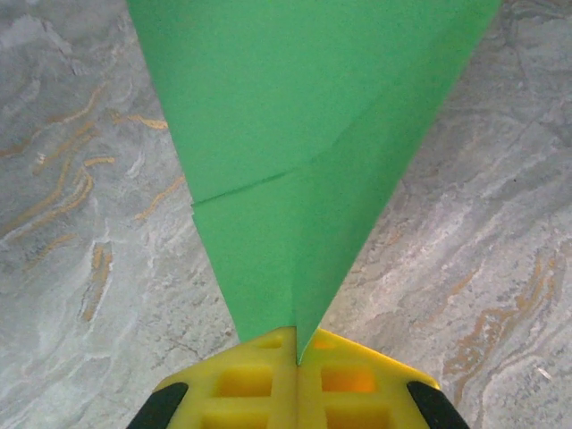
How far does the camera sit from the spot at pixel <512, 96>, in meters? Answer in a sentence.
In camera coordinates, the spot at pixel <512, 96> has a depth of 0.113m.

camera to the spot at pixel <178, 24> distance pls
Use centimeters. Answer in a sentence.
The distance between the lens and the spot at pixel <178, 24> is 10.0cm.

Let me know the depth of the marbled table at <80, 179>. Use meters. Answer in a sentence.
The estimated depth of the marbled table at <80, 179> from the camera is 0.102m.

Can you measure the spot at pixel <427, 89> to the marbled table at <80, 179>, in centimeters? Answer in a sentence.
The distance from the spot at pixel <427, 89> to the marbled table at <80, 179> is 10.8cm.

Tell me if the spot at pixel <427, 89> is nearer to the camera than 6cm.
No.

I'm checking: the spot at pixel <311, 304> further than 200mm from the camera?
No.

